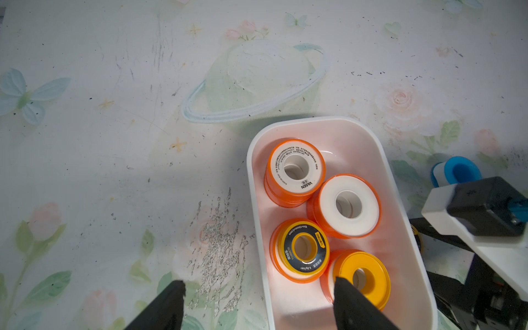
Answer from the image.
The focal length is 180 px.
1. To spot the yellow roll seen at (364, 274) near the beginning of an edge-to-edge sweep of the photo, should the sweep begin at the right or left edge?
right
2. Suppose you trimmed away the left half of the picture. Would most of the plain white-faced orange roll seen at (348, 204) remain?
yes
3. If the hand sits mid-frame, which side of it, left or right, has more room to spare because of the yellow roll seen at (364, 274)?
left
